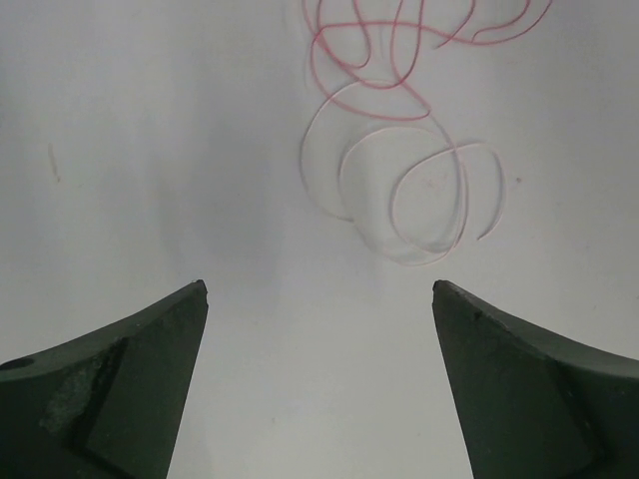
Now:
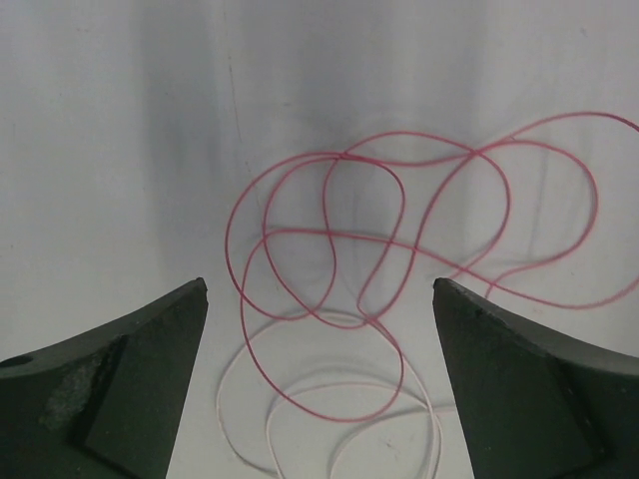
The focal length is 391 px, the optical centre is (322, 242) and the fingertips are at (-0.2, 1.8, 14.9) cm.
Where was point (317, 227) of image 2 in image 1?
[352, 21]
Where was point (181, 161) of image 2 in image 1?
out of view
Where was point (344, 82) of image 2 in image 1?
out of view
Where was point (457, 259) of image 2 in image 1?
[449, 30]
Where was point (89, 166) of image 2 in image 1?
out of view
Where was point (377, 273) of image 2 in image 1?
[398, 48]
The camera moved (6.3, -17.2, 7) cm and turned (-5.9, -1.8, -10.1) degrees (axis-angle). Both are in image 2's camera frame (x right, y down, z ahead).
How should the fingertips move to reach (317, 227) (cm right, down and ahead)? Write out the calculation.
Match in image 1: (352, 21)
Lens distortion: small
Without the rotation = (352, 21) rotated by (5.9, 1.8, 10.1) degrees = (412, -26)
Shift in y = -26 - 227 = -253 px
Pixels from centre = -26 - 242 = -268 px
Depth = (focal length * move down - pixels from centre * move ahead) / shift = (391 * (-17.2) - (-268) * 7) / (-253) = (-6725.2 - (-1876)) / (-253) = -4849.2 / (-253) = 19.2 cm
Right of the camera = (x - centre x) * depth / focal length = (317 - 322) * 19.2 / 391 = -0.2 cm
Down from the camera = (y - centre y) * depth / focal length = (227 - 242) * 19.2 / 391 = -0.7 cm
Offset = (right, down, depth) - fingertips = (-0.2, -0.7, 19.2) - (-0.2, 1.8, 14.9) = (0.0, -2.5, 4.3) cm
Between the fingers? no
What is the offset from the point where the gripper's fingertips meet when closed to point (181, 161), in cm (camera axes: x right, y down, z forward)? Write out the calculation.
Match in image 1: out of view, so can't triangulate
Estimated depth ~ 17.9 cm
Right of the camera = (x - centre x) * depth / focal length = (181 - 322) * 17.9 / 391 = -6.5 cm
Down from the camera = (y - centre y) * depth / focal length = (161 - 242) * 17.9 / 391 = -3.7 cm
Offset = (right, down, depth) - fingertips = (-6.5, -3.7, 17.9) - (-0.2, 1.8, 14.9) = (-6.3, -5.5, 3.0) cm
Between the fingers? no
